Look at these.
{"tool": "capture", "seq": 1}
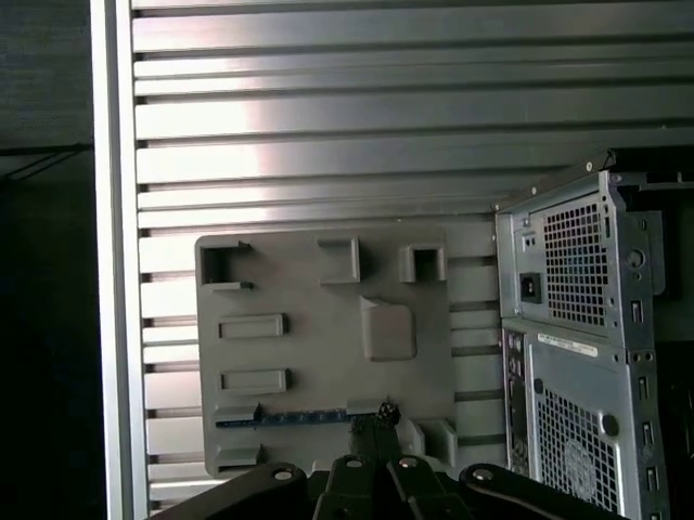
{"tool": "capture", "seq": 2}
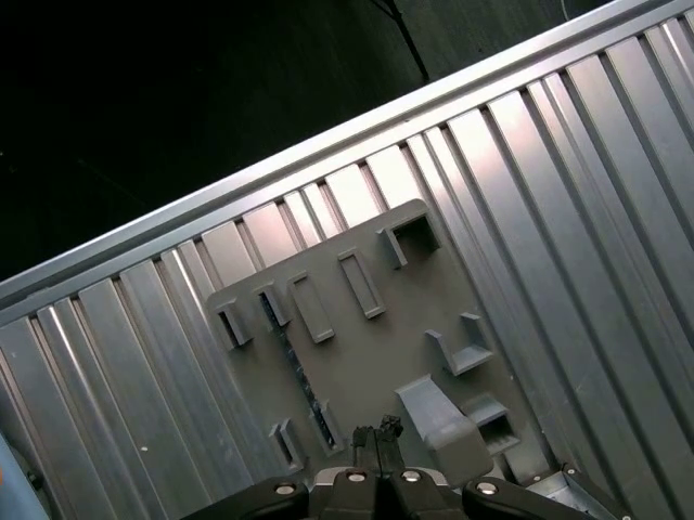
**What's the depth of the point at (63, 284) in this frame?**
about 37.3 cm

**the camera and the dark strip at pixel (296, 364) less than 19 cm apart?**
no

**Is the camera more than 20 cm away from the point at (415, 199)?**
yes

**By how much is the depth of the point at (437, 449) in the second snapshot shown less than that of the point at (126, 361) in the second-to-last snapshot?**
15.1 cm

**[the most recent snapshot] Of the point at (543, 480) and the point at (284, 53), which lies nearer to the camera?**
the point at (543, 480)

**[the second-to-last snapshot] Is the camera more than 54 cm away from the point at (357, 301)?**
no

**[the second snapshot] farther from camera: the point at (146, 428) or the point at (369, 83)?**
the point at (369, 83)

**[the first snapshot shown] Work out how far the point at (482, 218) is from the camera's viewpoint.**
about 38.5 cm

